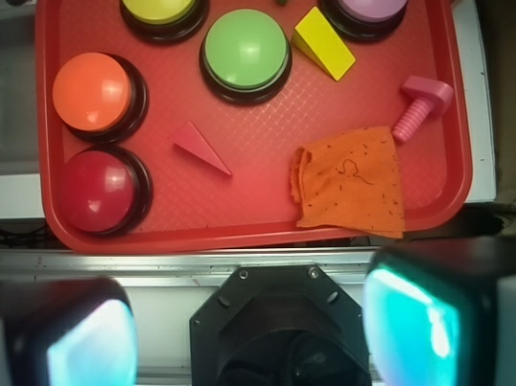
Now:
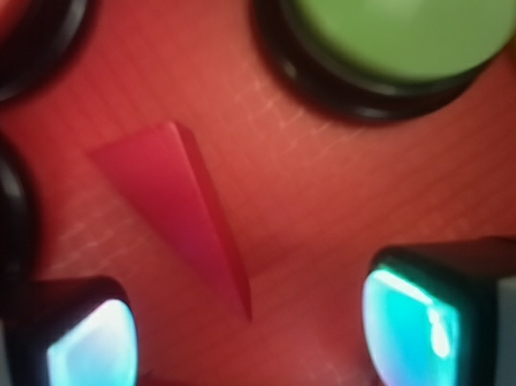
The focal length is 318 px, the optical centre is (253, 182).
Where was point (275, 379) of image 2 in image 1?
[254, 209]
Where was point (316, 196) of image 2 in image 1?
[247, 135]
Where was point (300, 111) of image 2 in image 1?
[232, 108]
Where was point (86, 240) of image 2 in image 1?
[169, 177]
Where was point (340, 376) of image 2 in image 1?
[280, 201]
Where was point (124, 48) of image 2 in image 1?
[162, 105]
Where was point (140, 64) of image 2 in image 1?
[170, 109]
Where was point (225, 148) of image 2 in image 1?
[209, 128]
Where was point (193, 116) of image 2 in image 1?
[194, 121]
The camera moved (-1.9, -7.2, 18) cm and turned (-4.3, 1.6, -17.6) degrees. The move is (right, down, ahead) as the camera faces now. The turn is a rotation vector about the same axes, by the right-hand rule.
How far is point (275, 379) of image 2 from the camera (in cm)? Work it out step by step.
Match in image 1: (254, 209)
Lens distortion: too large to triangulate
Estimated depth ≈ 11.3 cm
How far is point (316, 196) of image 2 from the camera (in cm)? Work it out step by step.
Match in image 1: (247, 135)
Lens distortion: small
With the camera's turn undone = (247, 135) rotated by (4.3, -1.6, 17.6) degrees = (256, 110)
Shift in y = 110 - 196 = -86 px
Pixels from centre = 110 - 182 = -72 px
Depth = (focal length × move down - pixels from centre × move ahead) / shift = (318 × (-7.2) - (-72) × 18) / (-86) = (-2289.6 - (-1296)) / (-86) = -993.6 / (-86) = 11.6 cm
